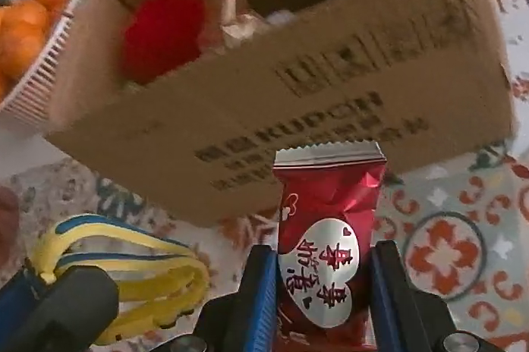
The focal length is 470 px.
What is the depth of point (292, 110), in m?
0.22
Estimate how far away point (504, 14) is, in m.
0.32
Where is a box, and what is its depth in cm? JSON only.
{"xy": [399, 61], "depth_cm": 19.8}
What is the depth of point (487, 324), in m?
0.23
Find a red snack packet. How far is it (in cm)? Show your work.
Position in the image: (332, 183)
Edges: (329, 144), (331, 351)
Size in pixels = √((331 - 329)² + (351 - 144)²) = 207 px
Actual size ≈ 5.6 cm
Depth = focal length × actual size / size in pixels = 470 × 5.6 / 207 = 12.7 cm
